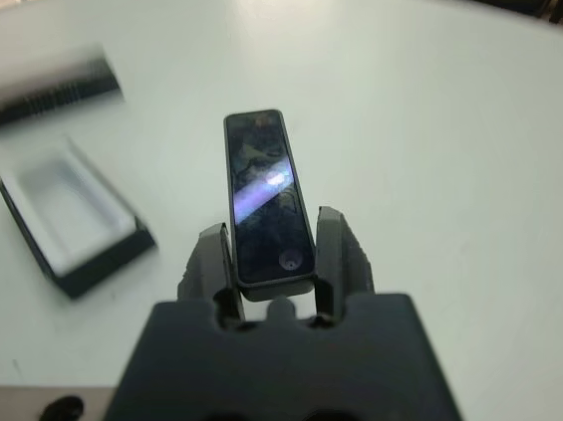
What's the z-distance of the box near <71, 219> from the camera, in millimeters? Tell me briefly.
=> I'd estimate 187 mm.
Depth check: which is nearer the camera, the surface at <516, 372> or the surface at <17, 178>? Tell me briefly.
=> It looks like the surface at <516, 372> is nearer.
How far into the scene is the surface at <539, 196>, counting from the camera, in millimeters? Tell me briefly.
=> Estimated at 182 mm.
